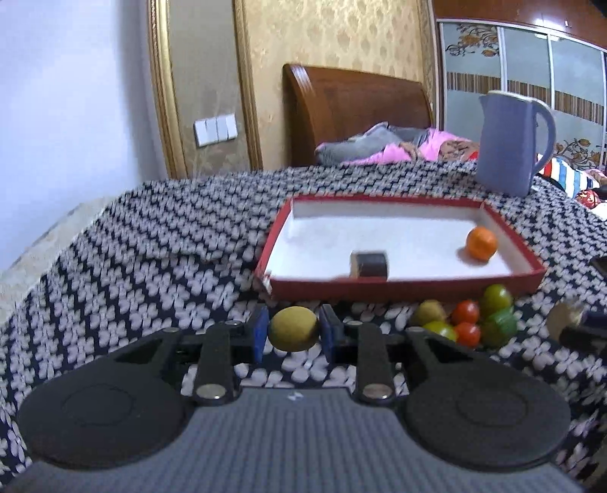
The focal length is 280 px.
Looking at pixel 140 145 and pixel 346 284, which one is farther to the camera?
pixel 140 145

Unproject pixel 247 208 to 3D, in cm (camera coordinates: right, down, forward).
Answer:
(-8.6, -6.1, 50.3)

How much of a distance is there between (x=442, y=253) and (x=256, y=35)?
1182 millimetres

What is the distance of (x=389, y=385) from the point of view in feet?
0.20

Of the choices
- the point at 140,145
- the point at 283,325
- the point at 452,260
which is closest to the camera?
the point at 283,325

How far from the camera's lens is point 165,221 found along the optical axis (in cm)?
48.3

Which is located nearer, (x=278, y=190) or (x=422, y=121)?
(x=278, y=190)

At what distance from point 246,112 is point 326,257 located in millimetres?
911

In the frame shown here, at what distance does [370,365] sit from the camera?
0.07 meters

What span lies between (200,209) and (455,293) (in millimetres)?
451

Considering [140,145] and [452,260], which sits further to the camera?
[140,145]

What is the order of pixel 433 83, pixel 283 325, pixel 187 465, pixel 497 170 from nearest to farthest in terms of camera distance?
pixel 187 465, pixel 283 325, pixel 497 170, pixel 433 83

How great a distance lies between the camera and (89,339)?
0.759 feet

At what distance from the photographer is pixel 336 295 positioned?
25.9cm

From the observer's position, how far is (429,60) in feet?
7.46

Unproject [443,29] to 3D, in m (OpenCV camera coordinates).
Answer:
(1.907, -2.734, 2.483)

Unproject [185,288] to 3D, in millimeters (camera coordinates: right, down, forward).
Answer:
(-127, 54, 308)

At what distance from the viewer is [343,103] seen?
54.60 inches

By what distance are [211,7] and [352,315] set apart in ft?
3.74

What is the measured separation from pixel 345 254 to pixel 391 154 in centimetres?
87.4

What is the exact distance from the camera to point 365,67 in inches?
63.19

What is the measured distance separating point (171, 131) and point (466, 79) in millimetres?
3535

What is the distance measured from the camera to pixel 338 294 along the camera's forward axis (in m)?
0.26
